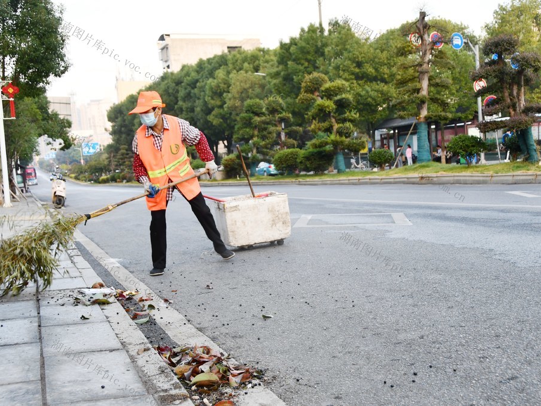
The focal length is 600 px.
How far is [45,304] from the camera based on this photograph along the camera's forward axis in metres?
4.88

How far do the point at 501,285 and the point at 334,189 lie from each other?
16031 millimetres

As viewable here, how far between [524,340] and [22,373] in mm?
2752

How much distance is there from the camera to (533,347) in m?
3.28

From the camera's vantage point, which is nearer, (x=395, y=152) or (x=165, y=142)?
(x=165, y=142)

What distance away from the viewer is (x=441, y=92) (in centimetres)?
4153

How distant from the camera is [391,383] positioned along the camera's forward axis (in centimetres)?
298

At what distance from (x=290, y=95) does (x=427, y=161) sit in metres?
20.7

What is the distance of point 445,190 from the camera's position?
16.0 metres

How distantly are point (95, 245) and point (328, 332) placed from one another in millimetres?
6556

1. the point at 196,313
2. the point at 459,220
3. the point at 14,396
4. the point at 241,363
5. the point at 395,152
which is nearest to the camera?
the point at 14,396

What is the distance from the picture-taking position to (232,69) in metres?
57.0

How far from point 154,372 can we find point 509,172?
16812 mm

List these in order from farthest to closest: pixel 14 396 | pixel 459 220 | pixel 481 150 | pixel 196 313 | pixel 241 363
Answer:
pixel 481 150 > pixel 459 220 > pixel 196 313 > pixel 241 363 > pixel 14 396

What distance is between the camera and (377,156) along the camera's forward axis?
28.9 metres

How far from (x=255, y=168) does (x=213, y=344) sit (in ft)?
138

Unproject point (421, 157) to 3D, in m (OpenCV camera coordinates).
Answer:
(6.68, -2.02, 26.70)

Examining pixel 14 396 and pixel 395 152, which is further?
pixel 395 152

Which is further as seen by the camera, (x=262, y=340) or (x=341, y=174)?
(x=341, y=174)

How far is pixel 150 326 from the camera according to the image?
4.32 metres

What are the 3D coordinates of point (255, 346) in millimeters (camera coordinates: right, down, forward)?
(-95, 887, 3731)

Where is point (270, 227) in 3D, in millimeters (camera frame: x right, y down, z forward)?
(4, 306, 7504)

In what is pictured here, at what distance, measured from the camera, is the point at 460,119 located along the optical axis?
37.6 m
